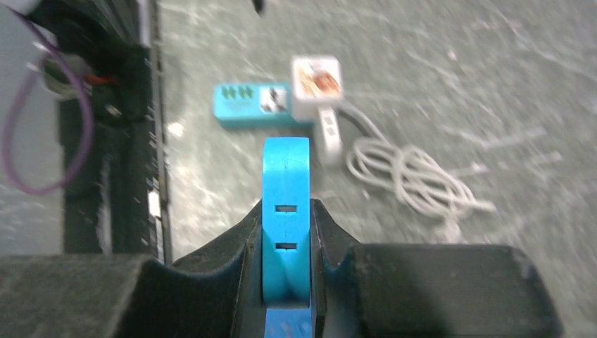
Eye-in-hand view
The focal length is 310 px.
range to the spot at <504, 115> = 44 cm
direct distance the spot at <421, 60>–the spot at <535, 251> = 31 cm
depth reading for the spot at <402, 117> = 44 cm
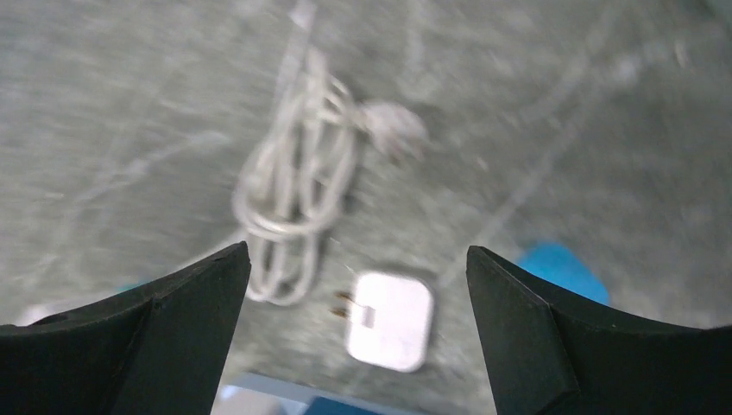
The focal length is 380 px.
range to the spot at <254, 328> = 30 cm
direct distance the spot at <316, 289>–the spot at <70, 237> = 24 cm
depth reading for the spot at <603, 39> = 25 cm
